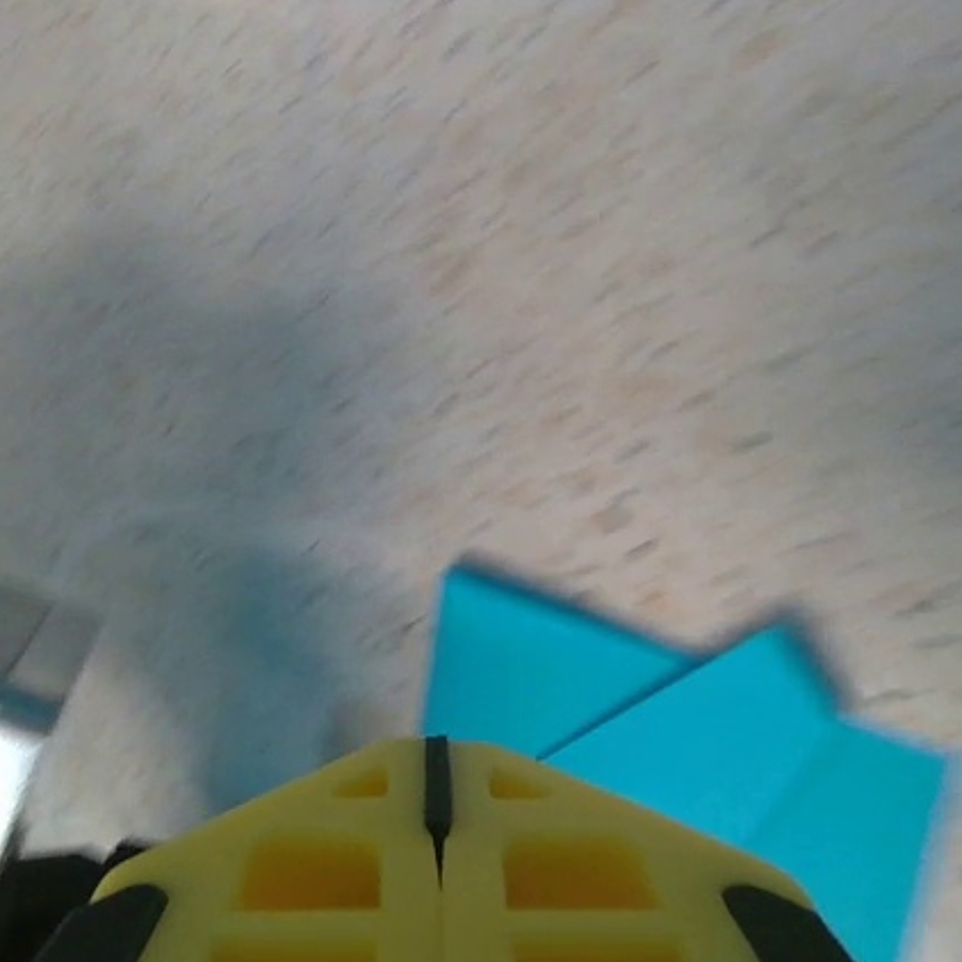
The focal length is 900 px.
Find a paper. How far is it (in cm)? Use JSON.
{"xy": [700, 735], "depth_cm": 14.4}
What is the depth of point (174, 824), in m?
0.255
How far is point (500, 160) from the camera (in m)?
0.175
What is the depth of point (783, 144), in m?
0.137
